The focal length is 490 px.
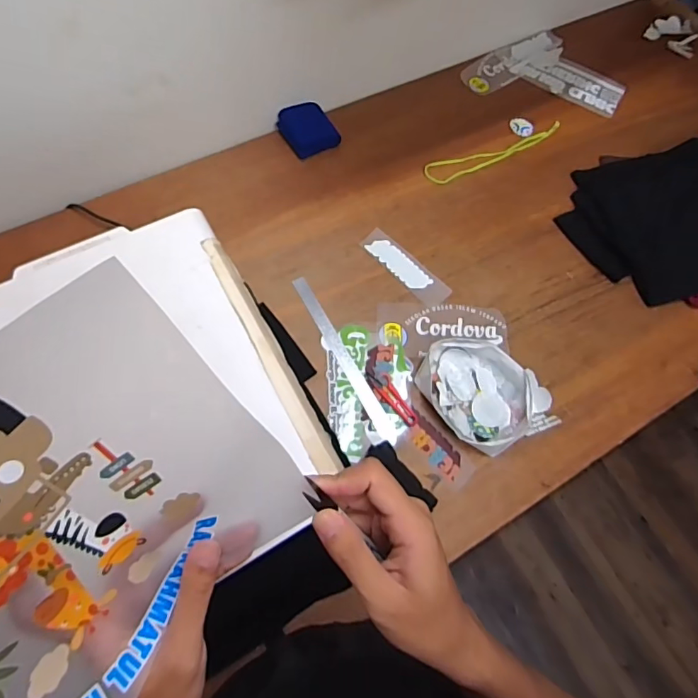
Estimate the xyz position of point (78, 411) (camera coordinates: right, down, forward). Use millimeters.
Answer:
(-135, 29, 242)

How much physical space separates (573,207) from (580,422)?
0.473 m

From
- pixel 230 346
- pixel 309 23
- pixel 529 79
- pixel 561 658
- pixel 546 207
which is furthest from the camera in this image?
pixel 561 658

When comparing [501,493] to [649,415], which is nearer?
[501,493]

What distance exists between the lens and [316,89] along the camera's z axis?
3.393ft

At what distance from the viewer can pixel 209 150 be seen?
102.3cm

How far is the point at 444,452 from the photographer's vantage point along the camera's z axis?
0.852 metres

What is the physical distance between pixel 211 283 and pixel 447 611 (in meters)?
0.546

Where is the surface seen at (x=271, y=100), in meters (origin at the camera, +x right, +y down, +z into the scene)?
(-0.173, -0.553, 1.010)

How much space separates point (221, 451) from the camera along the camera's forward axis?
0.929 feet

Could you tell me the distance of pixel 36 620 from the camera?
0.259 meters

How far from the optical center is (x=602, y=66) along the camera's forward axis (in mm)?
1284

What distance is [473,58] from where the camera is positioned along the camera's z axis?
1.192m

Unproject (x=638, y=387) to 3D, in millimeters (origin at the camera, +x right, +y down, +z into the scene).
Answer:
(528, 61, 946)

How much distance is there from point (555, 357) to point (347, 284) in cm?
40.7

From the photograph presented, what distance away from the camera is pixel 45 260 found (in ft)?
2.309

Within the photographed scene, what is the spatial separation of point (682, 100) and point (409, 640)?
1409 millimetres

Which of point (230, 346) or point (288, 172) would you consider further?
point (288, 172)

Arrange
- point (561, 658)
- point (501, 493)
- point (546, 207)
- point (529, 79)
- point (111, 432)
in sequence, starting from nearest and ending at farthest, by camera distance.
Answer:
point (111, 432), point (501, 493), point (546, 207), point (529, 79), point (561, 658)

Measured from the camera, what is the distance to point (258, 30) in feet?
2.951

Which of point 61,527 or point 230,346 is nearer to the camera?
point 61,527

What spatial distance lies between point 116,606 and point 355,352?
2.105 ft

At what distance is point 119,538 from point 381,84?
3.612 ft
